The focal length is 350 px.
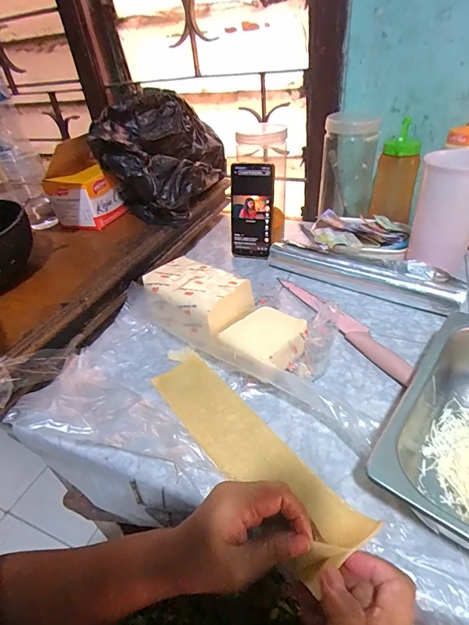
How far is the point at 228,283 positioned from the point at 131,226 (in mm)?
288

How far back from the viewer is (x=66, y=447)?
1.288 feet

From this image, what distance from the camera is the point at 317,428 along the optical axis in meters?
0.377

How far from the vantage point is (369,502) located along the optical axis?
1.023 ft

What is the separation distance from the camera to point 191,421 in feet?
1.296

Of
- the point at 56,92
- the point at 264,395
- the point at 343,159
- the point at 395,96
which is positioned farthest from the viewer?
the point at 56,92

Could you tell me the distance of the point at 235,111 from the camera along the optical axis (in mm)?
796

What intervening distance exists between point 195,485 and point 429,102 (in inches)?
26.59

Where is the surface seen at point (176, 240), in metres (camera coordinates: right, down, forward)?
(-0.109, -0.135, 0.663)

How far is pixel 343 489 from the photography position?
323 millimetres

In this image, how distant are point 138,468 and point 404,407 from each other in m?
0.266

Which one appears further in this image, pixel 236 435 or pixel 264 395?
pixel 264 395

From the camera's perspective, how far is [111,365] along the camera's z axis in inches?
18.33

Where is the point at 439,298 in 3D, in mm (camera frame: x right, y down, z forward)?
(286, -20, 491)

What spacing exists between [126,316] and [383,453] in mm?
378

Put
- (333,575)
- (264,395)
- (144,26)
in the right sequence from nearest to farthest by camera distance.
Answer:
(333,575)
(264,395)
(144,26)

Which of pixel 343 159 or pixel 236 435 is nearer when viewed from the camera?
pixel 236 435

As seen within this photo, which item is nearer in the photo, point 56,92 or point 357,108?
point 357,108

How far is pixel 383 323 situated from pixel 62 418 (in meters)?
0.421

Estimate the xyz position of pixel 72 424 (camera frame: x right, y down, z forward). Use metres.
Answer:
(-0.154, 0.106, 0.333)

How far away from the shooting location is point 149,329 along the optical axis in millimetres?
512

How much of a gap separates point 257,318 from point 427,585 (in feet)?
1.005

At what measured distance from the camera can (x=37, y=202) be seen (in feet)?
2.230
